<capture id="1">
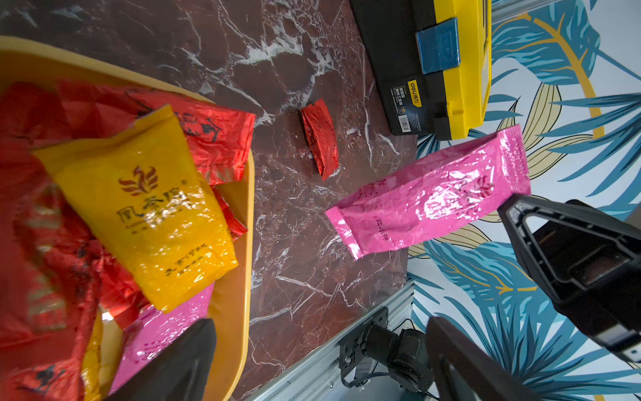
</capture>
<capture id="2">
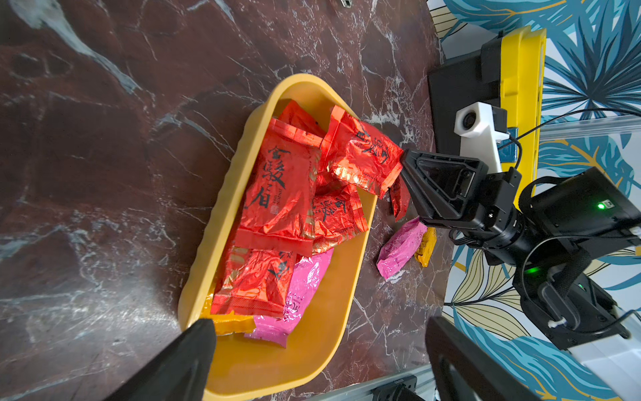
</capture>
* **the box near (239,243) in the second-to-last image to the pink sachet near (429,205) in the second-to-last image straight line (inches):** 6.2
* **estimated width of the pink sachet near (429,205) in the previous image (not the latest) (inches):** 2.2
